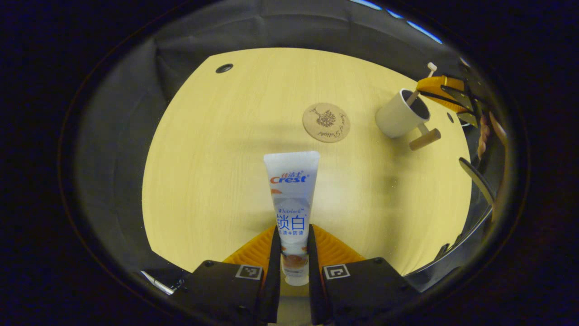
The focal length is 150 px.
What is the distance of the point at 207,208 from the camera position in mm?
225

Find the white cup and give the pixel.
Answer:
(397, 118)

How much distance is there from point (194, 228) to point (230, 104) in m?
0.308

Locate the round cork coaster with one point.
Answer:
(325, 122)

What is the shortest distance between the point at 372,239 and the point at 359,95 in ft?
1.168

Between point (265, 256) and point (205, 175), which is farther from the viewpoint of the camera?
point (205, 175)

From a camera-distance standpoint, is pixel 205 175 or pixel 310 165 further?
pixel 205 175

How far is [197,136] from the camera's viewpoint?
260mm

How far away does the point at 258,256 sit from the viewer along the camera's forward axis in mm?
82

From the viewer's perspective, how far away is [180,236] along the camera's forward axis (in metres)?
0.208

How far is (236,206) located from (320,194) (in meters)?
0.145

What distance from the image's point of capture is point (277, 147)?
25.1 cm

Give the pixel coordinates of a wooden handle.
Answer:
(424,139)

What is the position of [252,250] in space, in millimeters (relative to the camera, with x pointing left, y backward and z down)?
(28, -89, 73)

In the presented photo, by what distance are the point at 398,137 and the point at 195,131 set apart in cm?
44.7

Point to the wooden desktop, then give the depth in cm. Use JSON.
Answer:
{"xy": [217, 158], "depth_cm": 24.9}

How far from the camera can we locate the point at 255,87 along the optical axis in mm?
287

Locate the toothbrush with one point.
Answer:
(415, 93)

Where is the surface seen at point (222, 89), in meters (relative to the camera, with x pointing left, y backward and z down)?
(0.170, -0.290, -0.217)

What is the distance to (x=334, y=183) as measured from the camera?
0.773 feet

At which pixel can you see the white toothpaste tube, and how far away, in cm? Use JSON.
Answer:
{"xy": [292, 190], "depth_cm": 9.4}

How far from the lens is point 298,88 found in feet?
0.933
